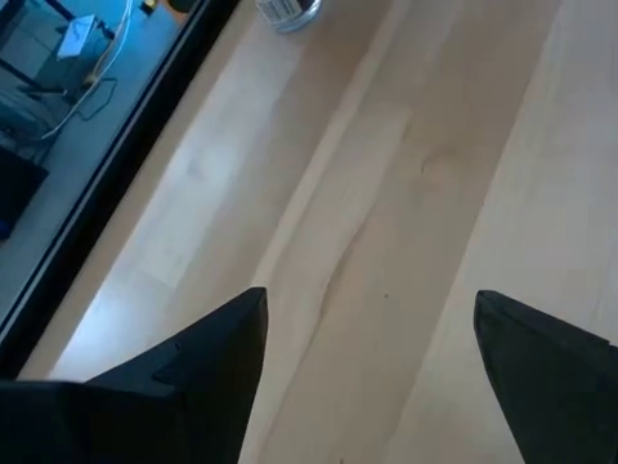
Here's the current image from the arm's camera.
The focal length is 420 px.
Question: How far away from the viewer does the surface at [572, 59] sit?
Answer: roughly 17.2 cm

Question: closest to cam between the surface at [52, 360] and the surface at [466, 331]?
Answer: the surface at [466, 331]

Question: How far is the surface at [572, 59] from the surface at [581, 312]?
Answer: roughly 10.9 cm

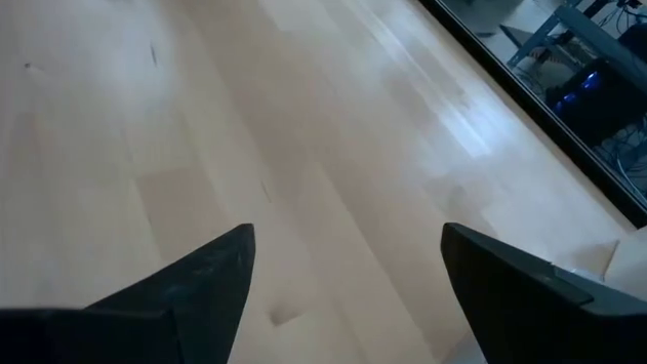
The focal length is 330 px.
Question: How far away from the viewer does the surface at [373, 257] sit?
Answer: roughly 25.7 cm

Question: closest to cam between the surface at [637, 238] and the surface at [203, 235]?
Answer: the surface at [203, 235]

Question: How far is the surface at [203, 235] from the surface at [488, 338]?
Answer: roughly 18.6 cm

